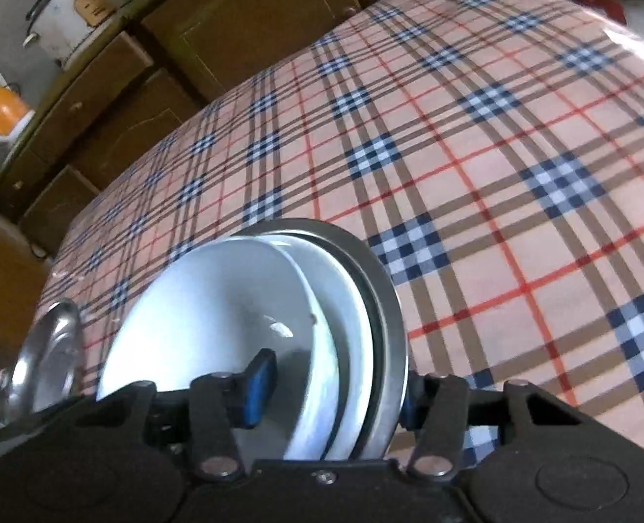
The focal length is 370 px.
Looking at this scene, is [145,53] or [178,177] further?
[145,53]

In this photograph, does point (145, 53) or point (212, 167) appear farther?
point (145, 53)

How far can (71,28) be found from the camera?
1.964 ft

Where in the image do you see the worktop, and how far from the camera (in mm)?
(495, 183), 196 mm

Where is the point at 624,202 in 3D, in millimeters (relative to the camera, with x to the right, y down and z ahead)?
(161, -33, 144)

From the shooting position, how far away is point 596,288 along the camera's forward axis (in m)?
0.135

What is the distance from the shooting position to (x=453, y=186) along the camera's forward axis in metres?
0.211

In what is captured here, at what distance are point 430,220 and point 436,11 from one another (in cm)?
34.4

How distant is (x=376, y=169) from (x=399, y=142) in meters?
0.030

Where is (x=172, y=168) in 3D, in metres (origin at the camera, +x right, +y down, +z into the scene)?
(-0.206, -0.129, 0.464)

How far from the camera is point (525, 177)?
0.186 metres

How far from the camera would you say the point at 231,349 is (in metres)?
0.167

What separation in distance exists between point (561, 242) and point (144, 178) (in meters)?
0.549

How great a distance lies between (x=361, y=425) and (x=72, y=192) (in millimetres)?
1014

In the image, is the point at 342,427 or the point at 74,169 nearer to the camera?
the point at 342,427

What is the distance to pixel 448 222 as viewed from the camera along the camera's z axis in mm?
198

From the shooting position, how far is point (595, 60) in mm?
196

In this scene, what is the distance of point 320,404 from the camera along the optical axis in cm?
9.4
